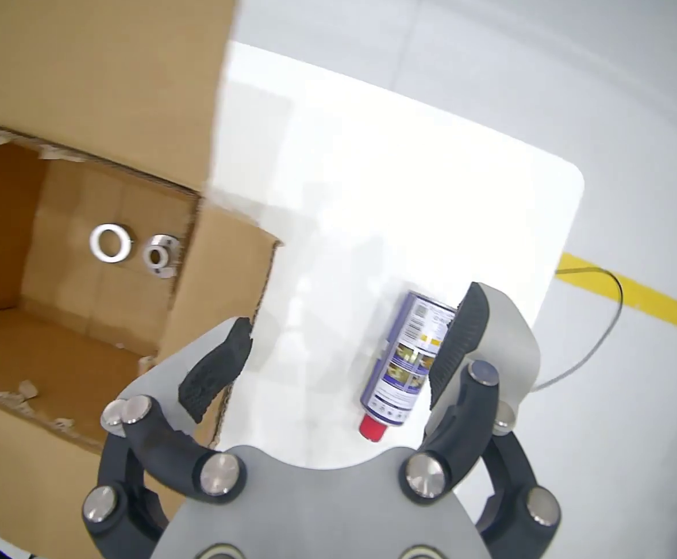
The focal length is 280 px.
Q: Give the depth of the spot at pixel 632,457 relative to the camera. Use centimetres. Just the number.
A: 103
Q: Measure how far the spot at pixel 632,457 and the spot at pixel 218,34 are from each other. Use centimetres. Just the number.
A: 176
Q: please estimate depth for the spot at pixel 95,461
Use centimetres. Just the number.
A: 22
Q: distance from camera to the spot at pixel 218,34? Use centimetres. Just the number.
A: 16
Q: camera to the spot at pixel 604,477 longer than camera to the spot at pixel 274,218?
A: yes
